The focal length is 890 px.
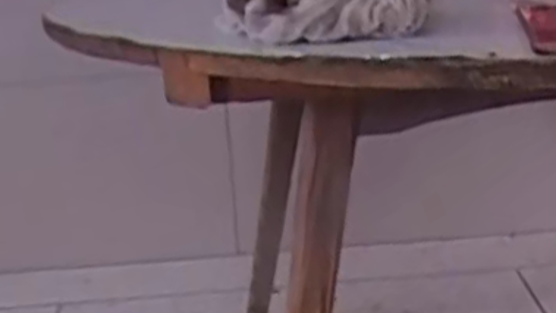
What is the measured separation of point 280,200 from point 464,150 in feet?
1.34

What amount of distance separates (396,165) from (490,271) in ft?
1.19

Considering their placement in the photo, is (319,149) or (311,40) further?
(319,149)

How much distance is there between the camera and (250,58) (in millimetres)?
673

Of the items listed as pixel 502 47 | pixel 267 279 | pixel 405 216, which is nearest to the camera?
pixel 502 47

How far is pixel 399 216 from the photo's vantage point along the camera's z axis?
1.67 meters

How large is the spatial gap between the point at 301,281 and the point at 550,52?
0.38 metres

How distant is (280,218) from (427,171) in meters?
0.32

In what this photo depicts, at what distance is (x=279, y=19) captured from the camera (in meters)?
0.69

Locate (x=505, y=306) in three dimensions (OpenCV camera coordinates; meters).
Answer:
(0.413, 0.272, 1.605)

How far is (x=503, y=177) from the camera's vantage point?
5.734 feet

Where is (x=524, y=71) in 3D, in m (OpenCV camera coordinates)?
(0.163, -0.056, 0.581)

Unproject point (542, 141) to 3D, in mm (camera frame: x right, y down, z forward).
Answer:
(531, -29, 1764)

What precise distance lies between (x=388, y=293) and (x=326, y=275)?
763 mm

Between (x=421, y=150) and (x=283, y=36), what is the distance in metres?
0.93

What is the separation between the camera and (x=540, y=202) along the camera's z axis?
1.85 meters

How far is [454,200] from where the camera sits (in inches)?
67.91

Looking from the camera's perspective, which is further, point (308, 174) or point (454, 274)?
point (454, 274)

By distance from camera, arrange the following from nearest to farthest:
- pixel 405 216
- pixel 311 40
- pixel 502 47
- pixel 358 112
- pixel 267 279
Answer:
1. pixel 311 40
2. pixel 358 112
3. pixel 502 47
4. pixel 267 279
5. pixel 405 216

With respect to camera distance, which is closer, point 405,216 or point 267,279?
point 267,279

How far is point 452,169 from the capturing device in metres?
1.66

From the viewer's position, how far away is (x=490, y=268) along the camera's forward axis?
69.74 inches

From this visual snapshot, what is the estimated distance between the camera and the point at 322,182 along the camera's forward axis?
2.800 feet
